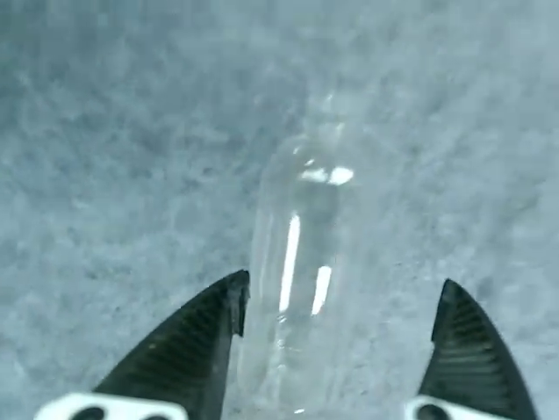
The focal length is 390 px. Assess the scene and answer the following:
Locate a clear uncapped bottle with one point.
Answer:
(301, 244)

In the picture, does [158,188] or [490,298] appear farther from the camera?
[490,298]

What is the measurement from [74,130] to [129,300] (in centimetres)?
7.0

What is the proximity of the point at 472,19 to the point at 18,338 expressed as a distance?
219mm

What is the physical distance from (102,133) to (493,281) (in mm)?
174

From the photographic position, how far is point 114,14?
13.7 centimetres

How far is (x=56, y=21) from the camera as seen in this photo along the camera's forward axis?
0.447 feet

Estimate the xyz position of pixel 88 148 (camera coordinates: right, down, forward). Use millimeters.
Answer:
(-70, -23, 148)

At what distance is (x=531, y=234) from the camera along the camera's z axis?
0.170 meters

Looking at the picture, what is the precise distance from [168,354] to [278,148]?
90mm

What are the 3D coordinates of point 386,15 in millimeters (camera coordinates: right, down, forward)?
(39, -70, 142)

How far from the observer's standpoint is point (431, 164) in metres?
0.159

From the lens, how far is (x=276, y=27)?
14.1cm

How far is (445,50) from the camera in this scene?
0.482ft

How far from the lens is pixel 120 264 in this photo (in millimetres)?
162

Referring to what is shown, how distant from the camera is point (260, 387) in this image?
0.181 metres

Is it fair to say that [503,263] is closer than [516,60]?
No

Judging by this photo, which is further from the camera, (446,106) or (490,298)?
(490,298)
